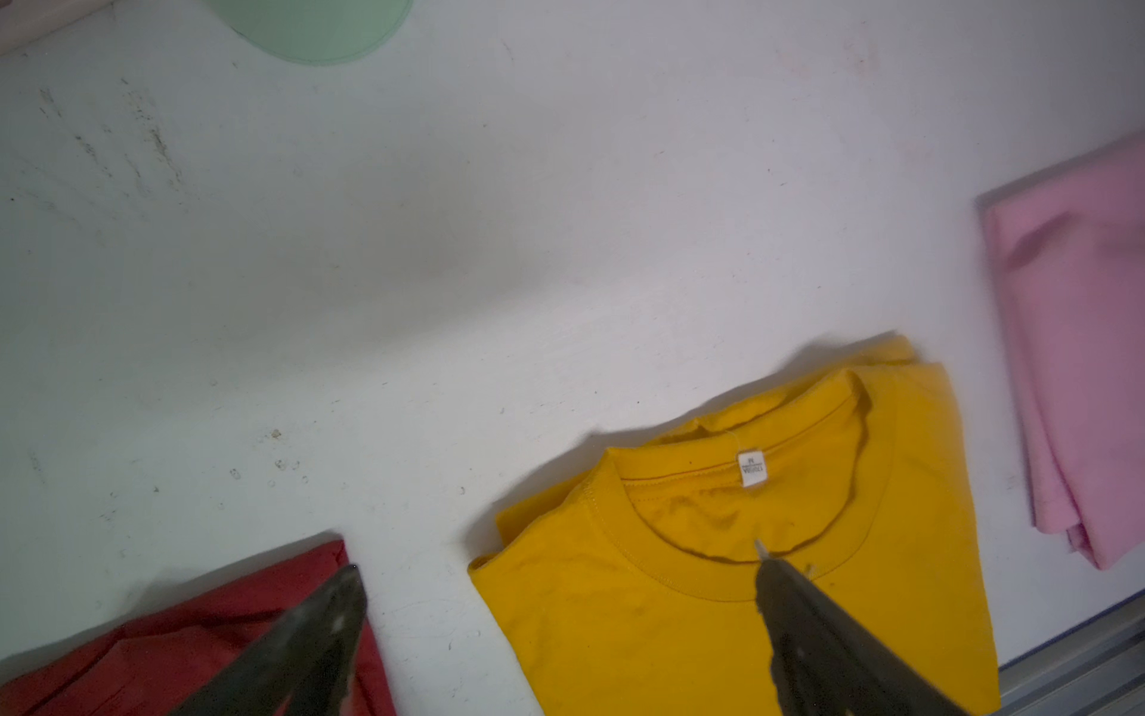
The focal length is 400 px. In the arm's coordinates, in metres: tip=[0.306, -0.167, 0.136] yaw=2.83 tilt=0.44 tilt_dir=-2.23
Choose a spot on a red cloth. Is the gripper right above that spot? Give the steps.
Red cloth: at (133, 672)
Going straight down, the gripper lands at: (530, 438)
Offset right in the picture ~ -0.182 m
Offset up in the picture ~ -0.088 m
Picture right, in the arm's axes = (cos(yaw), sin(yaw)) = (cos(2.83), sin(2.83)) = (-0.952, 0.307)
Picture up, in the arm's axes = (-sin(yaw), cos(yaw)) = (-0.307, -0.952)
Move = offset right * picture right + offset up * picture up = -0.182 * (-0.952, 0.307) + (-0.088) * (-0.307, -0.952) = (0.200, 0.028) m
New position = tip + move = (0.306, -0.167) + (0.200, 0.028) = (0.506, -0.139) m
Distance to move = sqrt(0.200**2 + 0.028**2) = 0.202 m
Lined up (within 0.02 m)? 0.202 >= 0.02, so no
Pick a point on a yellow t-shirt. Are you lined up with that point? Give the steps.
Yellow t-shirt: at (618, 590)
Going straight down, the gripper lands at: (530, 438)
Offset right in the picture ~ 0.046 m
Offset up in the picture ~ -0.077 m
Picture right, in the arm's axes = (cos(yaw), sin(yaw)) = (cos(2.83), sin(2.83)) = (-0.952, 0.307)
Picture up, in the arm's axes = (-sin(yaw), cos(yaw)) = (-0.307, -0.952)
Move = offset right * picture right + offset up * picture up = 0.046 * (-0.952, 0.307) + (-0.077) * (-0.307, -0.952) = (-0.020, 0.087) m
New position = tip + move = (0.306, -0.167) + (-0.020, 0.087) = (0.286, -0.080) m
Distance to move = sqrt((-0.020)**2 + 0.087**2) = 0.089 m
Lined up (within 0.02 m)? 0.089 >= 0.02, so no
